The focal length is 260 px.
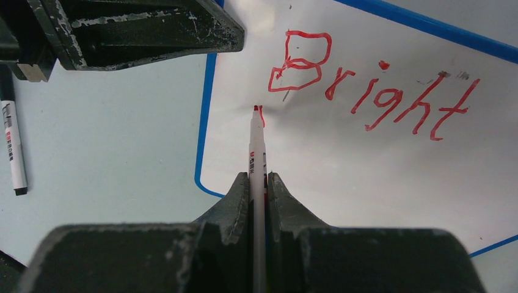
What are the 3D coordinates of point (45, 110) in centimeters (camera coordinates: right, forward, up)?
(-22.6, 27.3, 4.0)

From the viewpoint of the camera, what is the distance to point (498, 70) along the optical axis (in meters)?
0.133

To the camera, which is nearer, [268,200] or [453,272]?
[453,272]

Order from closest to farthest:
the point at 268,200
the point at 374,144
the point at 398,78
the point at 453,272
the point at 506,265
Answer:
the point at 453,272
the point at 268,200
the point at 398,78
the point at 374,144
the point at 506,265

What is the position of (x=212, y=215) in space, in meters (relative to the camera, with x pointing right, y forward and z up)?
(-0.016, 0.085, -0.022)

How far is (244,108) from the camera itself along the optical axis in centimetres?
17.8

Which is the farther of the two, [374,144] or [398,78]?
[374,144]

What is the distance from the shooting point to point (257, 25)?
5.38 inches

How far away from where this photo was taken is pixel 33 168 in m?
0.271

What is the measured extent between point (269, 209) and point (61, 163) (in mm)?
280

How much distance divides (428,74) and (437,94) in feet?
0.050

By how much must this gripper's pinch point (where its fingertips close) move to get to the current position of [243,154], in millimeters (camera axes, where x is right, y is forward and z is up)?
(-14, 64, 11)

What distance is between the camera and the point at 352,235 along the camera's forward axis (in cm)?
3.4

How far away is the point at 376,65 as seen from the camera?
14.2cm

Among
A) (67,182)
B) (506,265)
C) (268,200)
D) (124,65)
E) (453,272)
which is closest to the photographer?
(453,272)

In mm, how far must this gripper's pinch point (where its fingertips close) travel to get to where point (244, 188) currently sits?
38

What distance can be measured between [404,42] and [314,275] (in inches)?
5.40

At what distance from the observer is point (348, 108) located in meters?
0.164

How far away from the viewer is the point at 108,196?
27.7 cm

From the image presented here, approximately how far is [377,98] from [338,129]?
3.3 centimetres

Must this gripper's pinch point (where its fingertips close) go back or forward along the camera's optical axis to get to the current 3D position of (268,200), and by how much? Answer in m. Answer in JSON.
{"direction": "back", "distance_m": 0.049}

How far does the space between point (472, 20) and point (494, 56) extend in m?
0.258

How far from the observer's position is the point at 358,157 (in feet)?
0.637

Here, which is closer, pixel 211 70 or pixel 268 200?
pixel 268 200

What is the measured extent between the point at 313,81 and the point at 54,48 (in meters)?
0.126

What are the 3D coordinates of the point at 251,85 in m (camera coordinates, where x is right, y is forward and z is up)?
(-0.006, 0.164, 0.039)

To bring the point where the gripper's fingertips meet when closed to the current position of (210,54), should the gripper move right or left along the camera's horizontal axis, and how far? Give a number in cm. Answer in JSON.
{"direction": "left", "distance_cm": 2.9}
